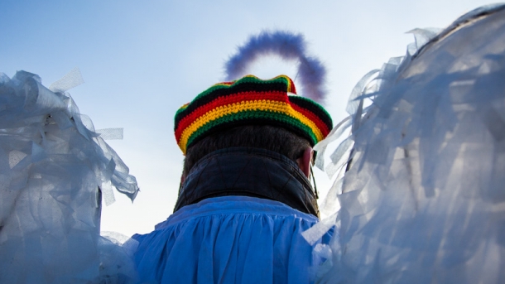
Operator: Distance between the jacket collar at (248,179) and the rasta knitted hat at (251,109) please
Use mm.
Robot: 122 mm
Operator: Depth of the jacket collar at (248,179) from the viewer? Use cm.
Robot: 59.8 cm
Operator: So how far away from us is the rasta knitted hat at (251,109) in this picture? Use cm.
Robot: 67.5 cm
